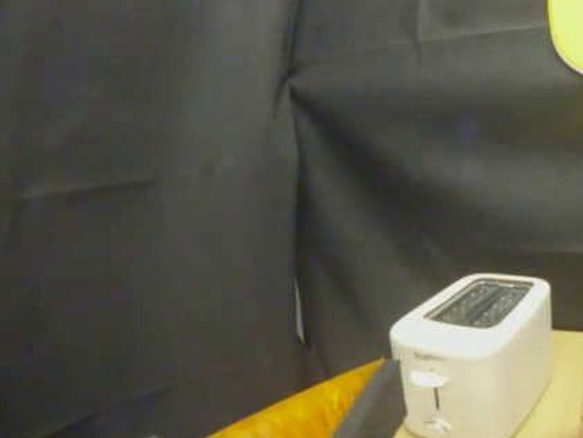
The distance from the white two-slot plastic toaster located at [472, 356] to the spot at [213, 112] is 0.59 metres.
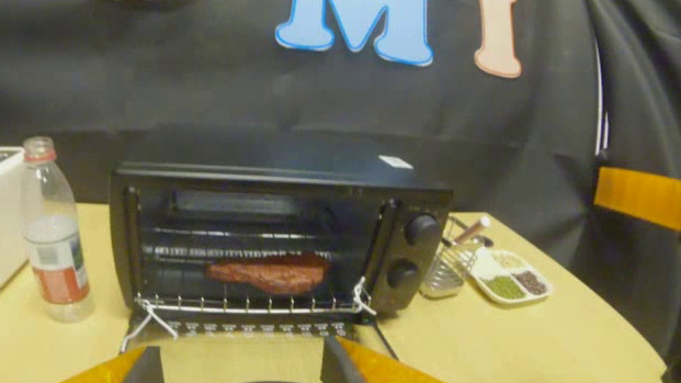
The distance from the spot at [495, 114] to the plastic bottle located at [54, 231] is 0.95 metres.
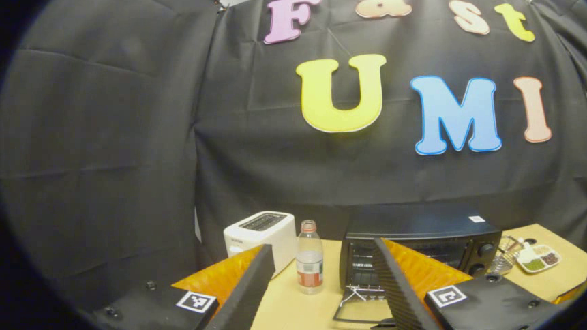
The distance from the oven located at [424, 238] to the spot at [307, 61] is 0.81 metres.
